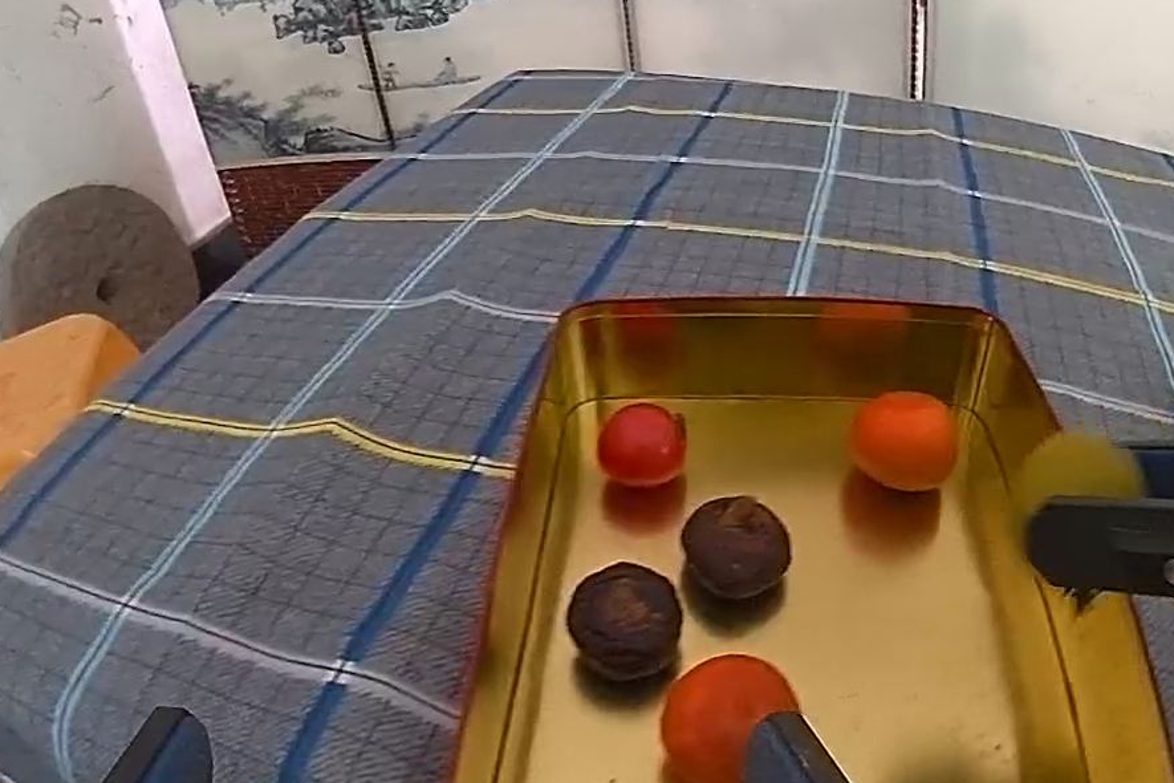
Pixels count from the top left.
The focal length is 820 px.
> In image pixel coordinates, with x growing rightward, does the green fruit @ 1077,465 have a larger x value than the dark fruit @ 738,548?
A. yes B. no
A
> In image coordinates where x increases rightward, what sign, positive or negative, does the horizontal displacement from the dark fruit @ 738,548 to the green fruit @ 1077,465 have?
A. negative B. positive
B
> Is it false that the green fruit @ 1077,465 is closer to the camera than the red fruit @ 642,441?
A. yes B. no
B
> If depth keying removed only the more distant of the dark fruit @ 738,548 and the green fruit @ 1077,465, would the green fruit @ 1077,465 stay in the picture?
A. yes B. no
A
